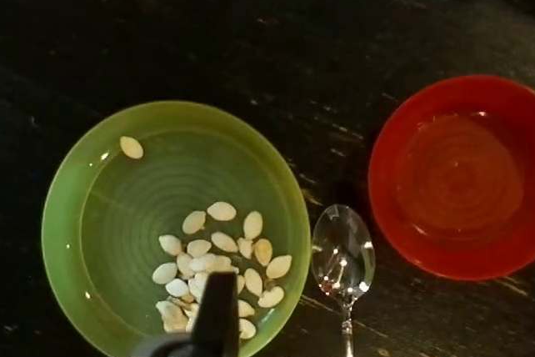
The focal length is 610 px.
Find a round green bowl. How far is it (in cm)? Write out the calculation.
Position in the image: (127, 191)
Edge pixels: (41, 233), (309, 229)
Size in pixels = sqrt((309 - 41)^2 + (233 - 229)^2) = 268 px
True size: about 18.5 cm
Distance from the camera = focal length * true size / size in pixels = 610 * 18.5 / 268 = 42.1 cm
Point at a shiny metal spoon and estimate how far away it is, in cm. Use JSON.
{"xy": [342, 248], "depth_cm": 39.0}
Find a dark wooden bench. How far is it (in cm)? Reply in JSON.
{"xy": [3, 65], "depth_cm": 43.9}
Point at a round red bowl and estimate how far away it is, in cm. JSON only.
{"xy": [472, 173], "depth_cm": 39.3}
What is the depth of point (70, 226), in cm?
42.9
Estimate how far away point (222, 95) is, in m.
0.418
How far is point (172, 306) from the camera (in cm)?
42.1
